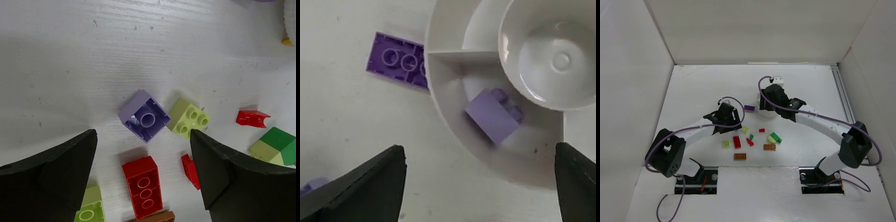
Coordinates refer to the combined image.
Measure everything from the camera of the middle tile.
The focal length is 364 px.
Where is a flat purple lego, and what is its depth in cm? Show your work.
Location: (397, 59)
Endpoints: (396, 79), (407, 40)
Size in pixels = √((407 − 396)² + (79 − 40)²) = 41 px
True size ≈ 3.1 cm
Depth = focal length × true size / size in pixels = 364 × 3.1 / 41 = 27.5 cm
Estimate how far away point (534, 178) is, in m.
0.202
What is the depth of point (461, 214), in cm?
29.1
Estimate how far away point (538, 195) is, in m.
0.281
